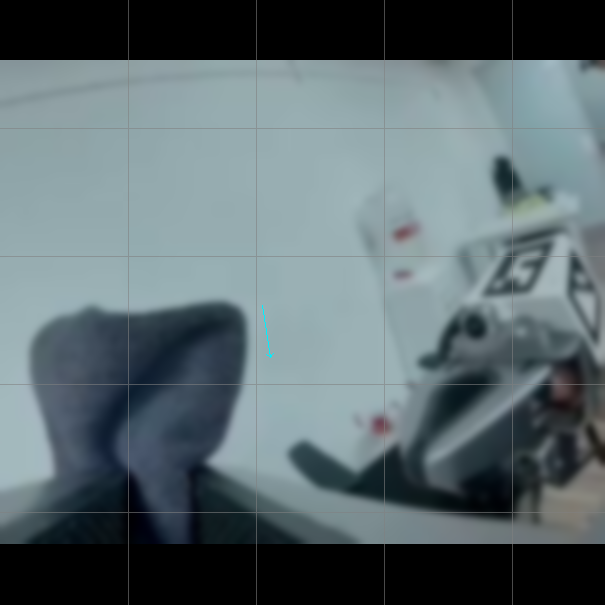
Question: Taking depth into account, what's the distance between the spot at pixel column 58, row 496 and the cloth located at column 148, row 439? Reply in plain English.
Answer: Best guess: 1.2 inches.

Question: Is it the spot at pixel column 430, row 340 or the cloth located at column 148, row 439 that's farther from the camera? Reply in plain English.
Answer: The spot at pixel column 430, row 340 sits farther back.

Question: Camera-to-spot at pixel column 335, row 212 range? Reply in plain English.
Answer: Somewhere near 70.9 inches.

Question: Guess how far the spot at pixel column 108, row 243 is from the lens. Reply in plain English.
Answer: Approximately 36.9 inches.

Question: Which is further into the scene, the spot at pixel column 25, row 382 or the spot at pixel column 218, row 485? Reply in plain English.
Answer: Looks like the spot at pixel column 25, row 382.

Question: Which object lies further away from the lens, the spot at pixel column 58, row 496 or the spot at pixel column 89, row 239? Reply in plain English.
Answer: Looks like the spot at pixel column 89, row 239.

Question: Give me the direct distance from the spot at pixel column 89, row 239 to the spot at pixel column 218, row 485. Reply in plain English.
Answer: Around 41.6 inches.

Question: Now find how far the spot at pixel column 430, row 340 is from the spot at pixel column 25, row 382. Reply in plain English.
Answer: Somewhere around 73.9 inches.

